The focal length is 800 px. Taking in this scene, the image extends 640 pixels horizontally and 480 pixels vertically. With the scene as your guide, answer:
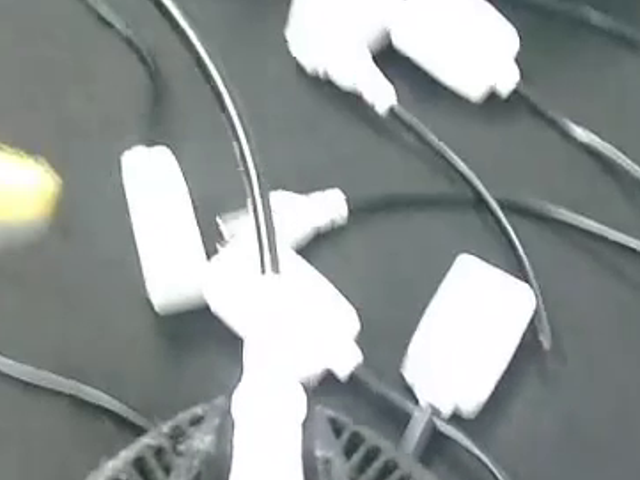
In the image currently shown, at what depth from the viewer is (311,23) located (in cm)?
34.8

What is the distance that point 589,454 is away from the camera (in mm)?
267

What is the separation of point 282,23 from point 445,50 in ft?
0.251

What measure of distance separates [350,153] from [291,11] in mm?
86

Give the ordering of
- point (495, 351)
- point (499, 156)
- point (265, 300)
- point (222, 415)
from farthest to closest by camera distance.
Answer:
point (499, 156), point (495, 351), point (265, 300), point (222, 415)

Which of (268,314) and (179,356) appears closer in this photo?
(268,314)

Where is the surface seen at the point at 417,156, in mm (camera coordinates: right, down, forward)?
(40, -34, 337)

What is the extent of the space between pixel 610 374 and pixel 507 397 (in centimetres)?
3.9

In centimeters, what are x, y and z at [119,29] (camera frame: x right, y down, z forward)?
(-9.0, -9.4, 36.8)

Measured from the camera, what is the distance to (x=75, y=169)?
323 millimetres

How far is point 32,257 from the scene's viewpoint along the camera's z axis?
11.80 inches

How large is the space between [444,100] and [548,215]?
0.233ft

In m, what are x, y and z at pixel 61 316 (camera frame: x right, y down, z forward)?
(-0.093, 0.027, 0.286)

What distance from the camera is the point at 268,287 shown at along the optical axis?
0.146 metres

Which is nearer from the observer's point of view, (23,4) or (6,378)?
(6,378)

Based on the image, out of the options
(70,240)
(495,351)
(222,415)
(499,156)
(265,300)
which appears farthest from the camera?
(499,156)

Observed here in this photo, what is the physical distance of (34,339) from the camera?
0.922ft

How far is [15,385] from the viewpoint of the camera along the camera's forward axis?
0.271 metres

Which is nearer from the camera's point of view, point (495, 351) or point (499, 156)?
point (495, 351)

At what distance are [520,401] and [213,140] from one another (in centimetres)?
16.0

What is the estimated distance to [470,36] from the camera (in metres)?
0.348

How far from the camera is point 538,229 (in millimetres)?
319

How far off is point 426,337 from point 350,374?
29mm
